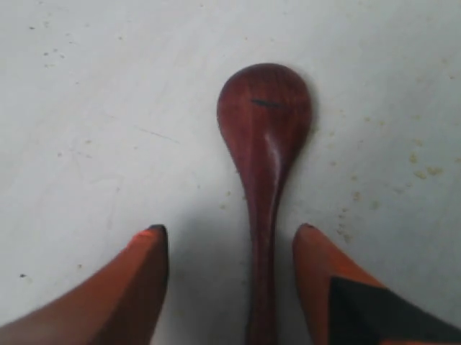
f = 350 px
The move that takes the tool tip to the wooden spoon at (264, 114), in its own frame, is 1.1 centimetres right, 4.1 centimetres up and 2.3 centimetres forward.
